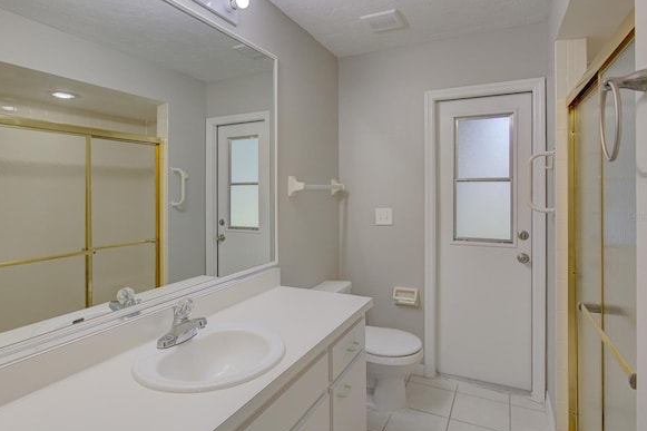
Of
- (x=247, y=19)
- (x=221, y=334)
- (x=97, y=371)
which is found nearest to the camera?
(x=97, y=371)

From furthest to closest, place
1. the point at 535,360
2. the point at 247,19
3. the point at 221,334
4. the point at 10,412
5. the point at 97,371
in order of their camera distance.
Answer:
the point at 535,360 → the point at 247,19 → the point at 221,334 → the point at 97,371 → the point at 10,412

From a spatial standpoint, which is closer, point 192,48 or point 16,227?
point 16,227

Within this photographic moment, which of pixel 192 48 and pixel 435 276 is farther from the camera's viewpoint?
pixel 435 276

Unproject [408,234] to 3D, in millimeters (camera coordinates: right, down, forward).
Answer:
(594, 134, 2557)

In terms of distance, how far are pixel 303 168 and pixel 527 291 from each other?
5.24 feet

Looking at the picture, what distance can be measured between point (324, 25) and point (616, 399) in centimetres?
222

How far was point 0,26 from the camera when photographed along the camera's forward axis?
89 cm

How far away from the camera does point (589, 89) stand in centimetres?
139

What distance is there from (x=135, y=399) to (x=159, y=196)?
716 mm

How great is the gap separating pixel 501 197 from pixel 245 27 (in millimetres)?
1818

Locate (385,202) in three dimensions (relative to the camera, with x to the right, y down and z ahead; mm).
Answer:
(449, -96, 2624)

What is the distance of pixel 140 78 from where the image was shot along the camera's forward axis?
1275 millimetres

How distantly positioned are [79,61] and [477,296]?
2.43 metres

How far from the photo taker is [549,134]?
2.03 metres

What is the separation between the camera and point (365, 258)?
8.87ft

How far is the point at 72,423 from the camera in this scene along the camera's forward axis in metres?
0.77

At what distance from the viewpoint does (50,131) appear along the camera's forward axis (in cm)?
98

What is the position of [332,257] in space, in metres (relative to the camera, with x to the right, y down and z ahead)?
(0.06, 0.31, 2.67)

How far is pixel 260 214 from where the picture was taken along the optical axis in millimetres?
1907

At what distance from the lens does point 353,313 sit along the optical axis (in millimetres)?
1518

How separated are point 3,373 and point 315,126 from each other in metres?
1.96

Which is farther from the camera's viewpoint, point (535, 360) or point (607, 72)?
point (535, 360)
